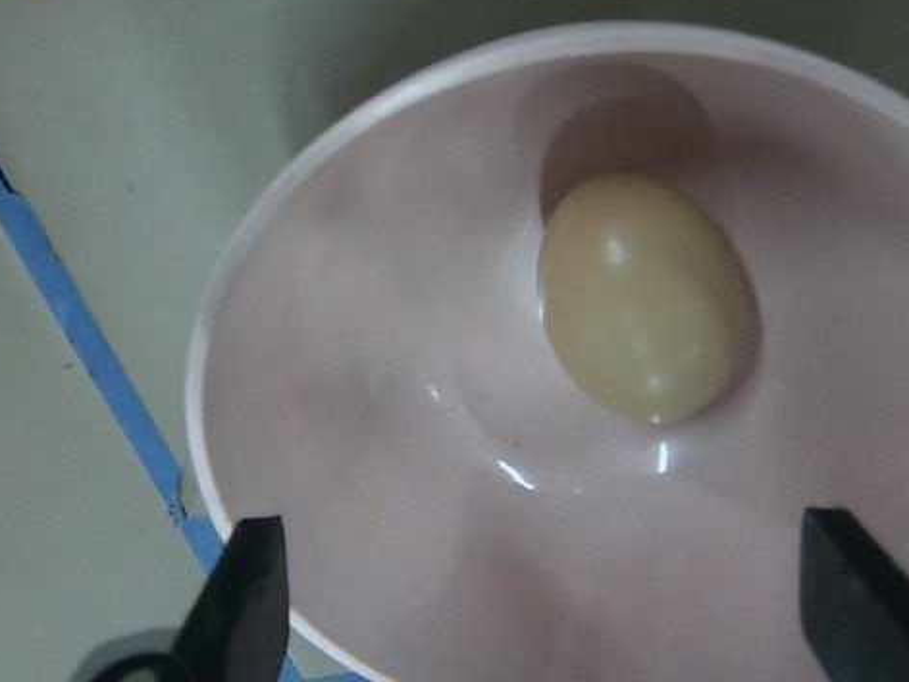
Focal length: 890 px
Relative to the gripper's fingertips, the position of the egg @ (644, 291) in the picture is higher.
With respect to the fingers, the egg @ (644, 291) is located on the right.
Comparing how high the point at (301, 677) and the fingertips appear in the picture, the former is lower.
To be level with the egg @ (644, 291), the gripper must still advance 26 millimeters.
